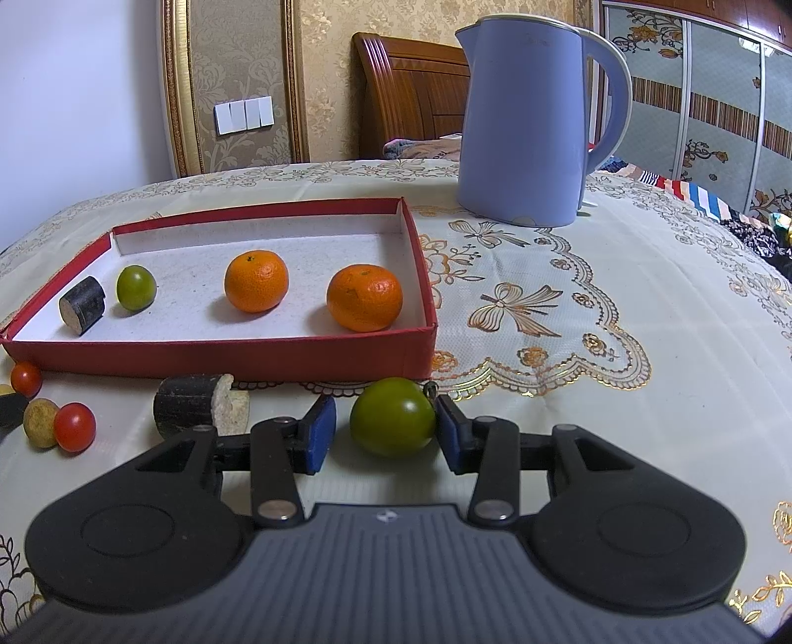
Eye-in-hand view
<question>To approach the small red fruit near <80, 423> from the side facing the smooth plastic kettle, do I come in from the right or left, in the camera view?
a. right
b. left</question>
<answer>a</answer>
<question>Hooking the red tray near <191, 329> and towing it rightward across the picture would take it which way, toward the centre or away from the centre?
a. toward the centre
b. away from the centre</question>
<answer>a</answer>
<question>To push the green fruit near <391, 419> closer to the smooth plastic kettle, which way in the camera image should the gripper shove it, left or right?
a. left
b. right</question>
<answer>b</answer>
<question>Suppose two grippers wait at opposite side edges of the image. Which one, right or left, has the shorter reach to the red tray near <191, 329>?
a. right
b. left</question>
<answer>b</answer>
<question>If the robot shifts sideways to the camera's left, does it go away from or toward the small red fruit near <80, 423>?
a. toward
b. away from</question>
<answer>a</answer>
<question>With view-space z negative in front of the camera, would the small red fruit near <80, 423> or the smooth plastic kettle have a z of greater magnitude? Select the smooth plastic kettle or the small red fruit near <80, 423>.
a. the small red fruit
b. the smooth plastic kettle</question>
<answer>b</answer>
